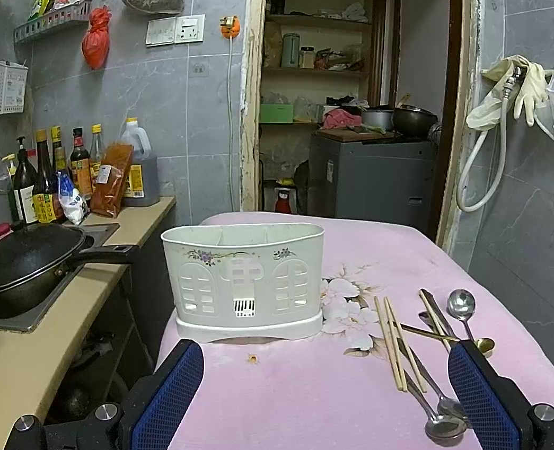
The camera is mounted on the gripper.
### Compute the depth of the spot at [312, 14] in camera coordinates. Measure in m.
I'd say 1.921 metres.

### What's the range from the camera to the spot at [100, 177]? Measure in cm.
Close to 81.1 centimetres.

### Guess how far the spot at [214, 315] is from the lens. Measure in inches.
Approximately 14.4 inches.

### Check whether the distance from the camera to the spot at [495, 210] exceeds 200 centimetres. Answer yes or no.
No

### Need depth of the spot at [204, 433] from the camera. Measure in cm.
Depth: 25.0 centimetres.

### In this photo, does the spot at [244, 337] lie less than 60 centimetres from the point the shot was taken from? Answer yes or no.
Yes

